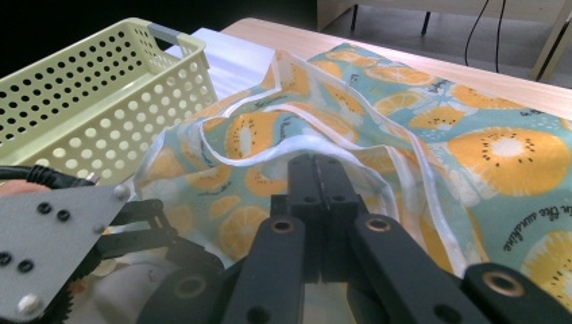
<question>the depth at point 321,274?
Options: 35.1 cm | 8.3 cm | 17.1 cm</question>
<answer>8.3 cm</answer>
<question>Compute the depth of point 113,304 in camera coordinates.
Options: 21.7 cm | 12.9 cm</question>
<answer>21.7 cm</answer>
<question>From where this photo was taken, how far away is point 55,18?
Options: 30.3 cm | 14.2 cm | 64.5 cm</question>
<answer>64.5 cm</answer>
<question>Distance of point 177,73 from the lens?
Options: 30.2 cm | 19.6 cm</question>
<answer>30.2 cm</answer>
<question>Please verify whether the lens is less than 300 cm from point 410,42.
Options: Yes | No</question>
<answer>Yes</answer>
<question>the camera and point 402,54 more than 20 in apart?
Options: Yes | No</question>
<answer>No</answer>
